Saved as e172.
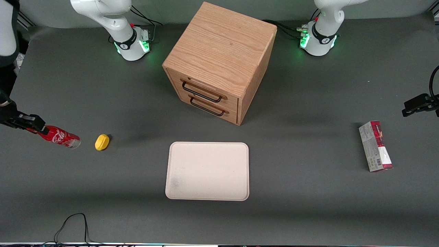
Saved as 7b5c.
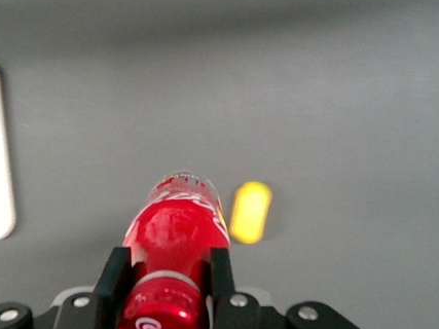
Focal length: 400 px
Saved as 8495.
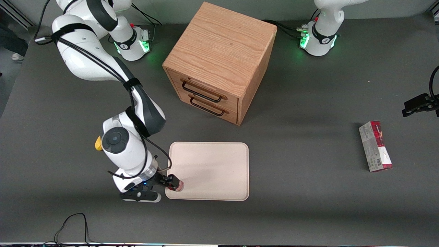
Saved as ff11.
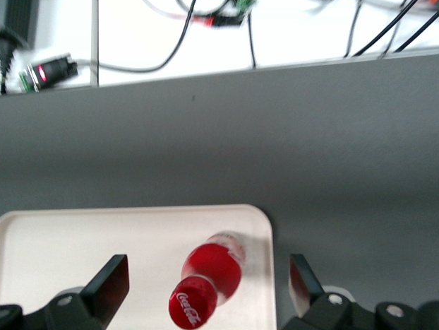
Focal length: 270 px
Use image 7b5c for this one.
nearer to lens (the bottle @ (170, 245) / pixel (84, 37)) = the bottle @ (170, 245)
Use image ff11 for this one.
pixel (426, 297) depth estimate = 12 inches
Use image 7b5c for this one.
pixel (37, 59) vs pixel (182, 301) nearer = pixel (182, 301)
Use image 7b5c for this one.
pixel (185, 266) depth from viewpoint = 5 inches
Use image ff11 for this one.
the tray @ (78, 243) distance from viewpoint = 14 inches
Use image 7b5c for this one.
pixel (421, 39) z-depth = 22 inches
